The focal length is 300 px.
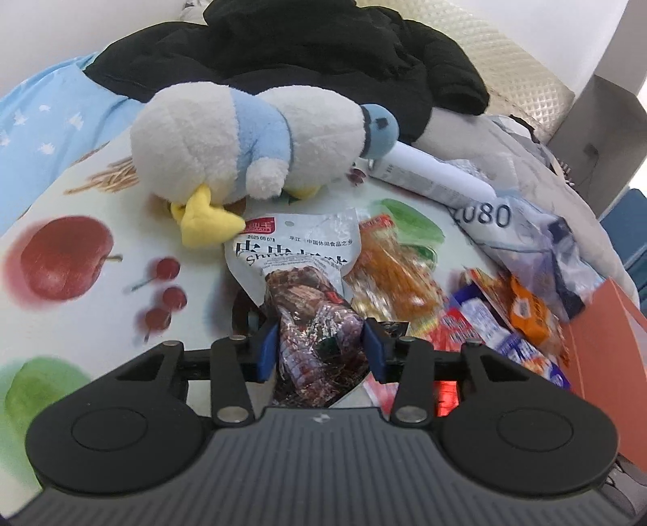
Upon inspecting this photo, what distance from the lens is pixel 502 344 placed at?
0.237 m

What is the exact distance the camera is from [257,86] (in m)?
0.360

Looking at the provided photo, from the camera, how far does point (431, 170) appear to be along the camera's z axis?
37.0cm

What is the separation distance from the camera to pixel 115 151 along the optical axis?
254 millimetres

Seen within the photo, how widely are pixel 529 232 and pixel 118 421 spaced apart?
414 mm

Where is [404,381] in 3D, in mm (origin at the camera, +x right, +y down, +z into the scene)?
(22, 34, 75)

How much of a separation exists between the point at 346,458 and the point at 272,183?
7.12 inches

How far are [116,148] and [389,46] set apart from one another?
44.8 centimetres

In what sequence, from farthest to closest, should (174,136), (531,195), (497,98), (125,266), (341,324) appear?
(497,98) > (531,195) > (125,266) > (174,136) > (341,324)

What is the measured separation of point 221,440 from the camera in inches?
2.01

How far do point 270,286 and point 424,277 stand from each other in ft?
0.500

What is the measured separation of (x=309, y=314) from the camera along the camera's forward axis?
0.461 feet

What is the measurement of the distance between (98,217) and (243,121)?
0.476 ft

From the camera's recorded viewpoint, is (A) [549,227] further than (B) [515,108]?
No

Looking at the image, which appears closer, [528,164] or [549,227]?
[549,227]

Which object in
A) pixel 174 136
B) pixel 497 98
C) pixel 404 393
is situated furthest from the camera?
pixel 497 98

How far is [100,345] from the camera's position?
0.467ft

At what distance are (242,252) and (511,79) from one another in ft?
6.200

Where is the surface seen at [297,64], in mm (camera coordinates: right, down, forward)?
(-39, -288, 390)

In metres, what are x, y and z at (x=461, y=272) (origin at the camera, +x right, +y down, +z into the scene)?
(0.161, 0.019, 0.327)

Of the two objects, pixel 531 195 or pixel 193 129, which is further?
pixel 531 195

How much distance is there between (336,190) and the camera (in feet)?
1.122

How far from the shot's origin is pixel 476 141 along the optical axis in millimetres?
493
